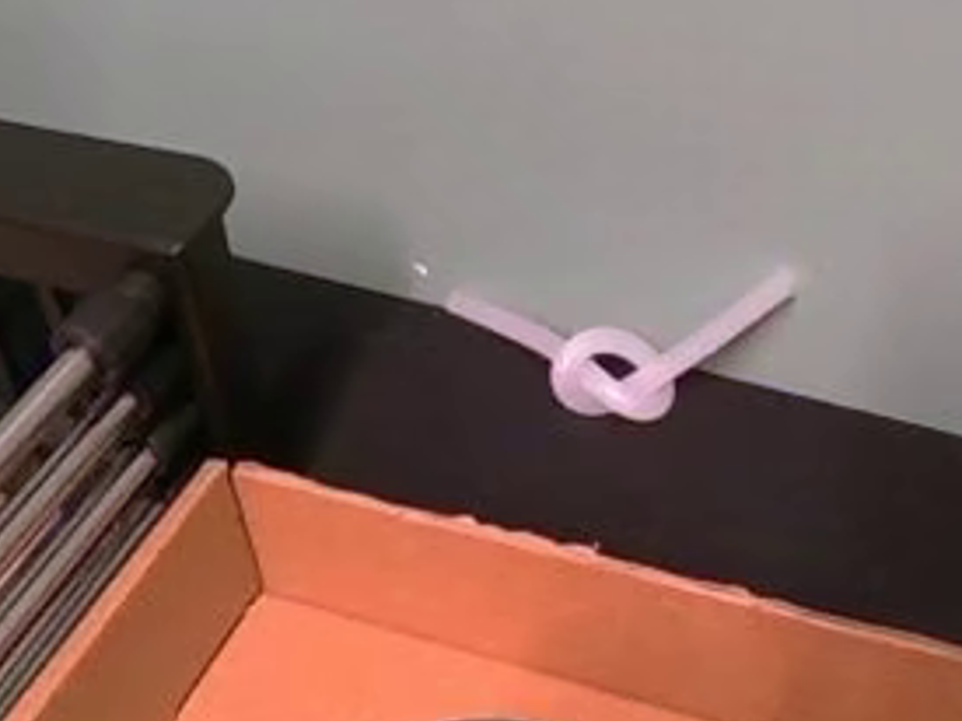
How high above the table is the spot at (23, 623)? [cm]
4.6 cm
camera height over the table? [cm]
24.3 cm
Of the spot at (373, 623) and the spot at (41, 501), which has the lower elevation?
the spot at (373, 623)
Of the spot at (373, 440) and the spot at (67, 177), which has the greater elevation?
the spot at (67, 177)
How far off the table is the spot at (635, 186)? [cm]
5.5 cm
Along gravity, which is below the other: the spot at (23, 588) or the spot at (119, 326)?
the spot at (23, 588)
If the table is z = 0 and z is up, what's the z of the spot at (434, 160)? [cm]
5.1 cm
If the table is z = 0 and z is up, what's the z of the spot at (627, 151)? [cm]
6.5 cm
